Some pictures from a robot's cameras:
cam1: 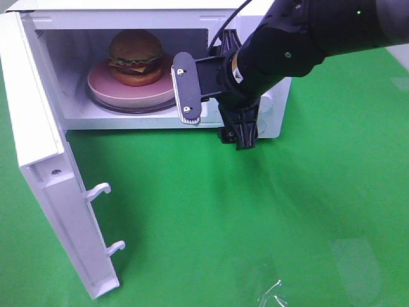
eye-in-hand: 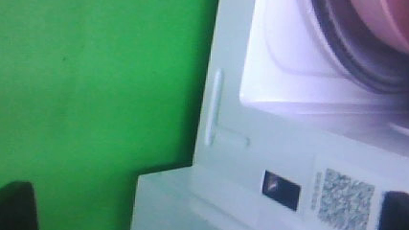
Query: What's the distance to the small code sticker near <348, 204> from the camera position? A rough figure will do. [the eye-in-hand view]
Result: 0.19 metres
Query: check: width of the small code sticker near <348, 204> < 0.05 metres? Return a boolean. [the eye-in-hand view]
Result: True
